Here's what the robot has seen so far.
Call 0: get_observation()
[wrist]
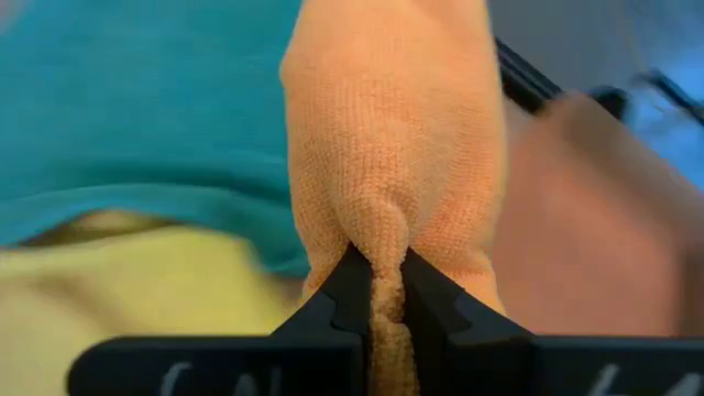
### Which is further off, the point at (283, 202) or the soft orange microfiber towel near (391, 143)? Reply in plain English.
That would be the point at (283, 202).

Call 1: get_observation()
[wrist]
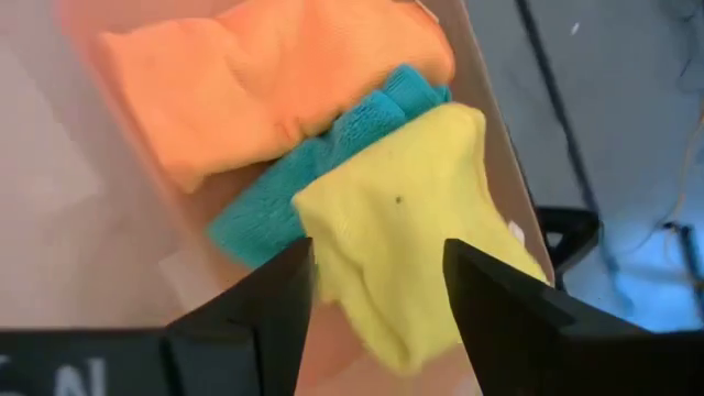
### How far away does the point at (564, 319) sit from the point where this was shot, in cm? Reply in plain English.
Estimated at 6.0 cm.

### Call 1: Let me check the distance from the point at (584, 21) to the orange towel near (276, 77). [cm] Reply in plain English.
It's about 169.3 cm.

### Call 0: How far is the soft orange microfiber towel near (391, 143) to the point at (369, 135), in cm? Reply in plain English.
Straight line: 0.6 cm.

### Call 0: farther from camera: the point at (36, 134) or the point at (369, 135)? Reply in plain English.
The point at (36, 134) is more distant.

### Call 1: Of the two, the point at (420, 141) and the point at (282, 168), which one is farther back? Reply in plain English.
The point at (282, 168) lies farther out.

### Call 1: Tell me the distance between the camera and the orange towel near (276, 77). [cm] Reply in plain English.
That's 18.7 cm.

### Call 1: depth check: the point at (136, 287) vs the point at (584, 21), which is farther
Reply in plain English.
The point at (584, 21), by depth.

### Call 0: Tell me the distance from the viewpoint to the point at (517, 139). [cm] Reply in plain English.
The camera is 33.6 cm from the point at (517, 139).

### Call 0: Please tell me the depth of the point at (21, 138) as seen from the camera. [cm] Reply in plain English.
19.9 cm, roughly.

